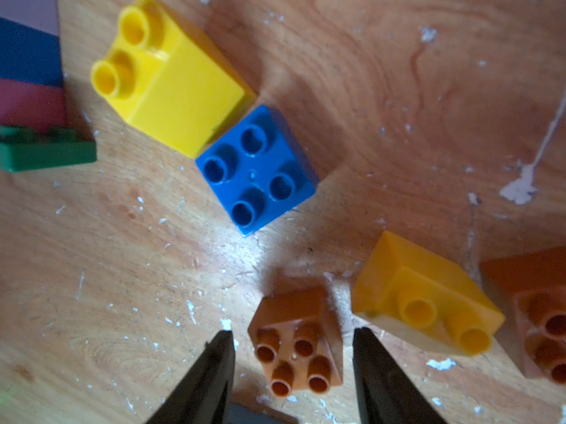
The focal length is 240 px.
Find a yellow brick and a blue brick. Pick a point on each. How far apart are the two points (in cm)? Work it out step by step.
Yellow brick: at (167, 79), depth ≈ 7.2 cm
Blue brick: at (256, 170), depth ≈ 7.9 cm
Difference across the image ≈ 3.6 cm
Depth difference = 7.9 - 7.2 = 0.7 cm
Total distance = sqrt(difference across the image^2 + depth difference^2) = sqrt(3.6^2 + 0.7^2) = 3.7 cm
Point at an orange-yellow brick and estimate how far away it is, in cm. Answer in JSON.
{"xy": [424, 304], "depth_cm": 6.9}
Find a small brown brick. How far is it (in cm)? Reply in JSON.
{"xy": [298, 341], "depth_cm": 9.2}
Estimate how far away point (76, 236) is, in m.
0.132
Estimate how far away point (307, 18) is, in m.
0.083
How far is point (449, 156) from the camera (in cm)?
8.5
